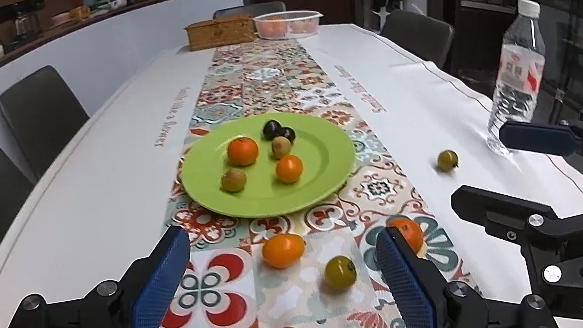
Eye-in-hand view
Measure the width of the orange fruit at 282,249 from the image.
approx. 3.9 cm
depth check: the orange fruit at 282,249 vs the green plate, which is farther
the green plate
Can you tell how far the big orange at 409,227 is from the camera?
approx. 22.7 cm
